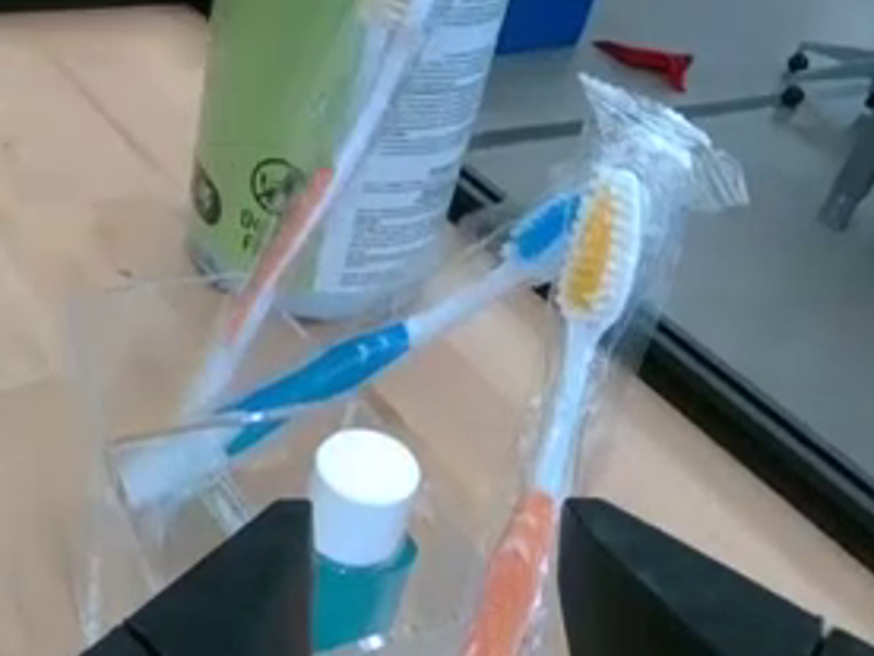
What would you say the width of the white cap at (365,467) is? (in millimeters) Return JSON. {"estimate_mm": 21}
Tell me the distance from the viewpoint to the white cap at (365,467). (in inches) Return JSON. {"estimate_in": 8.5}
